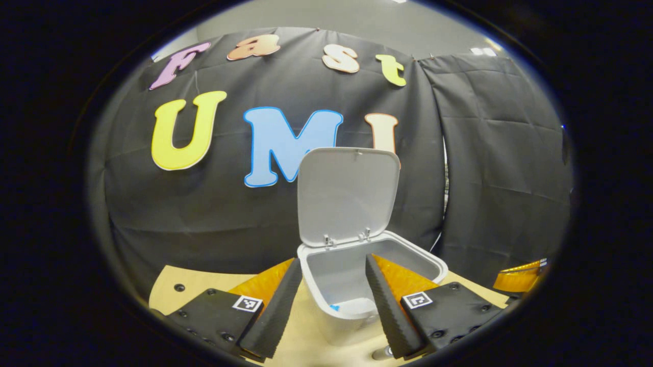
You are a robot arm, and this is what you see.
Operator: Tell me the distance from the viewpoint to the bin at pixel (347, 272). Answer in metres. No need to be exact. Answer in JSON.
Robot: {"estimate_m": 0.34}
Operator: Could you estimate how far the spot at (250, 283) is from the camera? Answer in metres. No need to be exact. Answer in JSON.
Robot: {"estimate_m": 0.09}
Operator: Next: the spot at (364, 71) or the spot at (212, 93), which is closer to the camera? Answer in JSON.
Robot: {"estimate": "spot at (212, 93)"}
